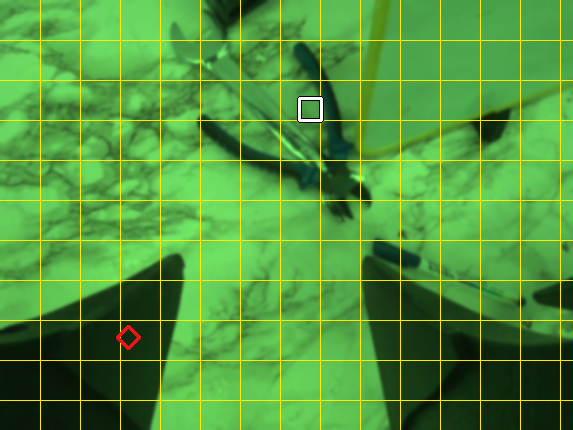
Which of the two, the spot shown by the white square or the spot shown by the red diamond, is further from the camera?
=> The spot shown by the white square lies farther out.
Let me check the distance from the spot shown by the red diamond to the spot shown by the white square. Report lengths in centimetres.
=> Close to 25.2 centimetres.
